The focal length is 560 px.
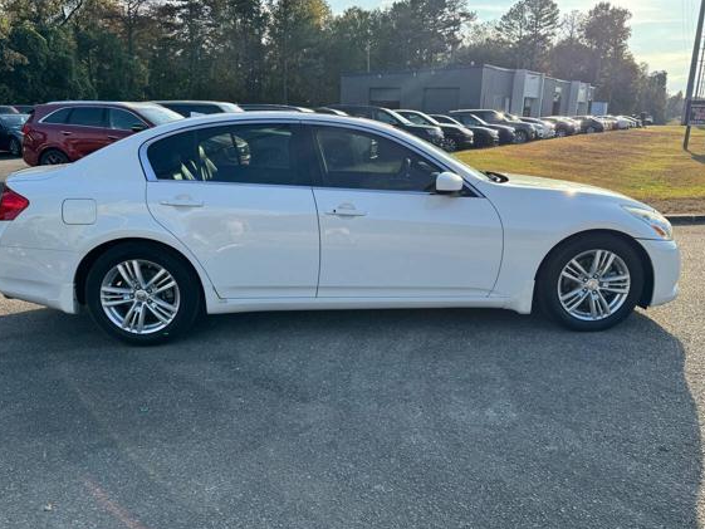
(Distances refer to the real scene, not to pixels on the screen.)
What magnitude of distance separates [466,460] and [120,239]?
9.00 ft

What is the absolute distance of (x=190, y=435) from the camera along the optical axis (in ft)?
9.85

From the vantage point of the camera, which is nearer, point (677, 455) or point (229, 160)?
point (677, 455)

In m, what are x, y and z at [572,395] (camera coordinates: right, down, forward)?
(1.33, 0.79, 3.35)

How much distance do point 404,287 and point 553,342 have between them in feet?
3.85

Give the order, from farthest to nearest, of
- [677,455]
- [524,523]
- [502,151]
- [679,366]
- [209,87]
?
1. [209,87]
2. [502,151]
3. [679,366]
4. [677,455]
5. [524,523]

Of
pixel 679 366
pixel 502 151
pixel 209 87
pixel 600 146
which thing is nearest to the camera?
pixel 679 366

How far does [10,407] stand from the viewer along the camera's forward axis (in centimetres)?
330

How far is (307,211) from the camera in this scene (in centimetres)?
388

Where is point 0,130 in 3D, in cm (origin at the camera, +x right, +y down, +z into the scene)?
(-1127, -432, 1829)

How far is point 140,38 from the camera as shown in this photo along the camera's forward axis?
55296 mm

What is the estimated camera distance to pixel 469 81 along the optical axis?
45640mm

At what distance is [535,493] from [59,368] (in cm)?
305

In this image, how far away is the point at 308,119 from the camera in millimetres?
4070

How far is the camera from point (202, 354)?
13.0ft

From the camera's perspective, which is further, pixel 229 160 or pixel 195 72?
pixel 195 72

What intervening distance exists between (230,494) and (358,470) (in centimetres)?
60

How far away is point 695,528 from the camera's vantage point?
228cm

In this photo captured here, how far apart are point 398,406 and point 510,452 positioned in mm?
702

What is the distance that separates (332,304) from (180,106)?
36.6 ft

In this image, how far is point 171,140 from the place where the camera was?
13.3ft

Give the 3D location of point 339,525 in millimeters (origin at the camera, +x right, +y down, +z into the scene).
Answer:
(-52, 1087, 2344)
